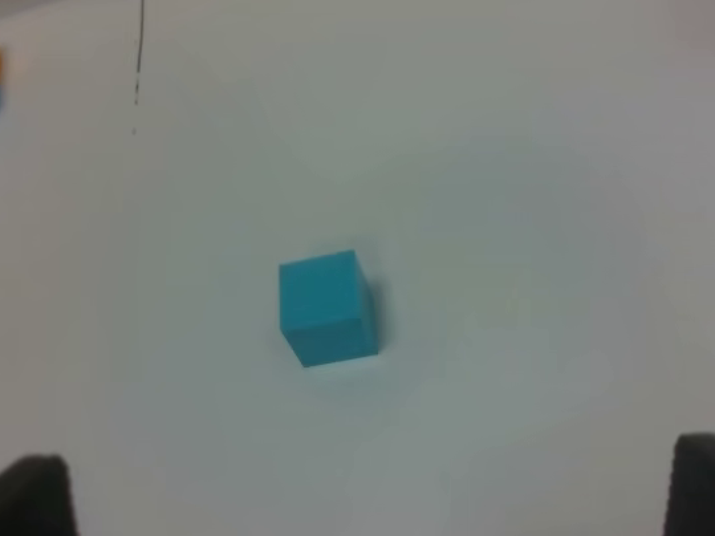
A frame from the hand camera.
Operator: Point (211,97) or point (308,312), which one's closer?
a. point (308,312)
b. point (211,97)
Robot: a
Operator: Could you estimate how far point (195,147) is from the camera?
a. 192.3 cm
b. 98.9 cm
c. 50.9 cm
Robot: c
Operator: Point (216,313): more than 80 cm from the lens or not?
a. No
b. Yes
Robot: a
